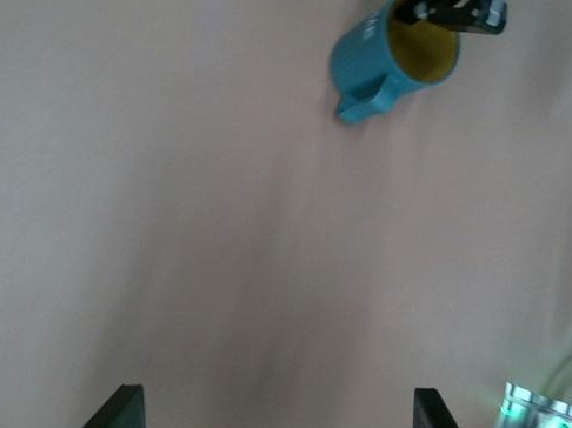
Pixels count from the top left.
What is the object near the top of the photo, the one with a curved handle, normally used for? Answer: It is normally used for drinking hot drinks such as coffee or tea.
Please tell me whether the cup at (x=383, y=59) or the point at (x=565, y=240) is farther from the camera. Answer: point at (x=565, y=240)
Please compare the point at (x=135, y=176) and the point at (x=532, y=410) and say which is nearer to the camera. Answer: point at (x=135, y=176)
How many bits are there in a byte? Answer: Eight bits
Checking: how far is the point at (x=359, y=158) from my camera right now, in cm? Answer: 45.5
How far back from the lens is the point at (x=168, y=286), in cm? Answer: 38.0
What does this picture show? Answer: A blue mug with a yellow inside lies on a plain pale surface, with something black at its opening, two dark gripper tips at the bottom edge and a shiny, green-lit object in the corner.
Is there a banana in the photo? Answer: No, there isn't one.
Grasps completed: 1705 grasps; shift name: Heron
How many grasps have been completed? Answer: 1705 grasps have been completed.
